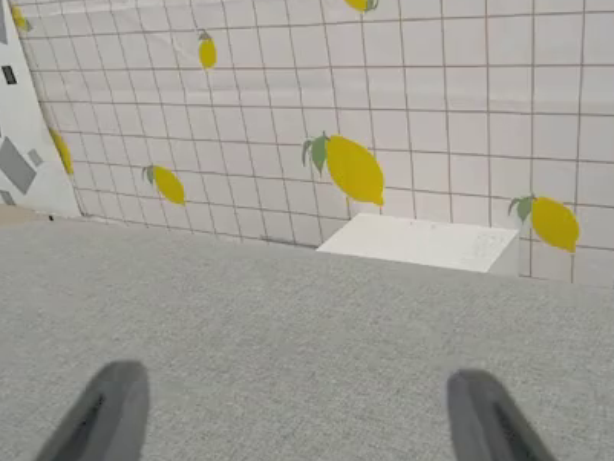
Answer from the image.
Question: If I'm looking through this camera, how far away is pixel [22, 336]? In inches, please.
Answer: 15.0

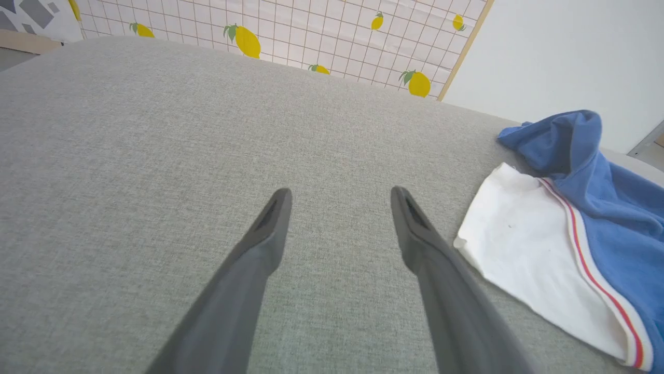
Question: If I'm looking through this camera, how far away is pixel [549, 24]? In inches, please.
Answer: 34.1

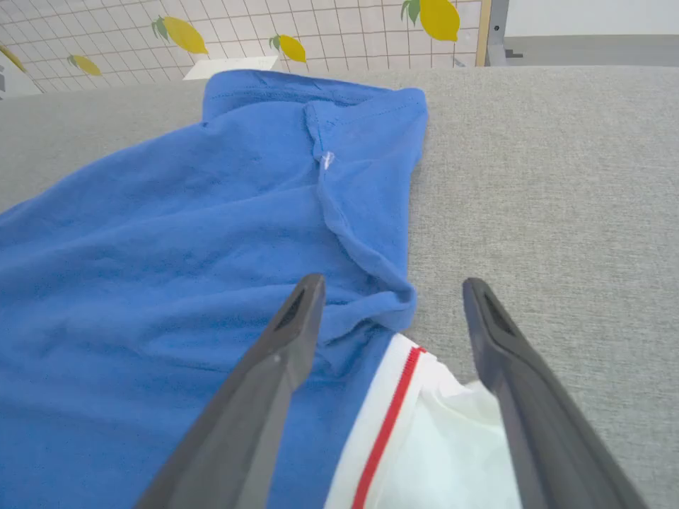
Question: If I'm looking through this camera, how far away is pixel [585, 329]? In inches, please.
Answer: 5.8

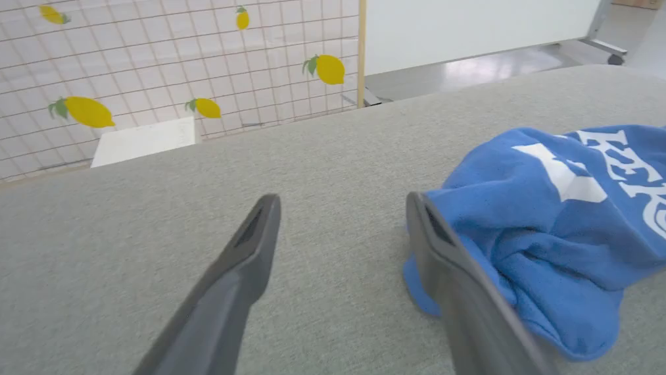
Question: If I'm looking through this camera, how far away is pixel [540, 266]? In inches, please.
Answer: 7.2

